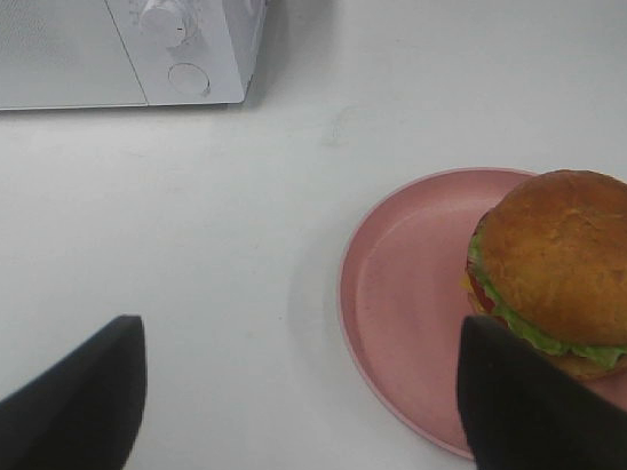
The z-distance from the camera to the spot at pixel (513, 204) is 33 centimetres.
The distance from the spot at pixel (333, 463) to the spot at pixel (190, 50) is 34 centimetres.
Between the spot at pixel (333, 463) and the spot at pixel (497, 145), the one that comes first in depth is the spot at pixel (333, 463).
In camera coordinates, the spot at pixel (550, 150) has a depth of 48 centimetres.
